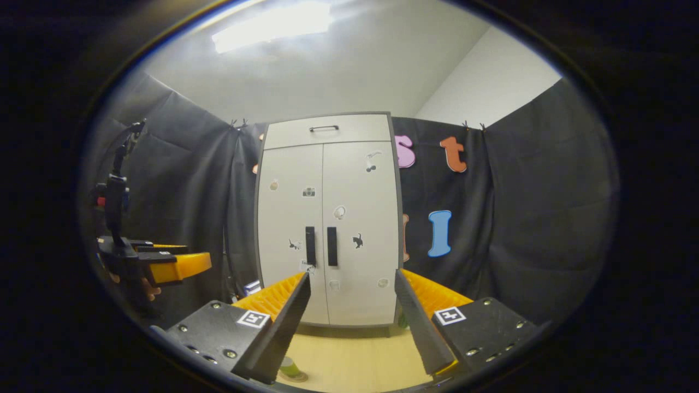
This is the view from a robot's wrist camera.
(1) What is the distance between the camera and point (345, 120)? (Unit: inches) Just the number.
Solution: 25.7
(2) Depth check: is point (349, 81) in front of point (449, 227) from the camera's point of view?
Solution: no
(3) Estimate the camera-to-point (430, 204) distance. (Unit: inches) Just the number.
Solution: 37.4
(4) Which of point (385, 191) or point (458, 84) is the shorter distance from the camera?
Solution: point (385, 191)
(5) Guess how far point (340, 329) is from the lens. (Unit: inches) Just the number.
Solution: 23.2
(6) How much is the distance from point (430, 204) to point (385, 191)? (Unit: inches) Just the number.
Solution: 20.1
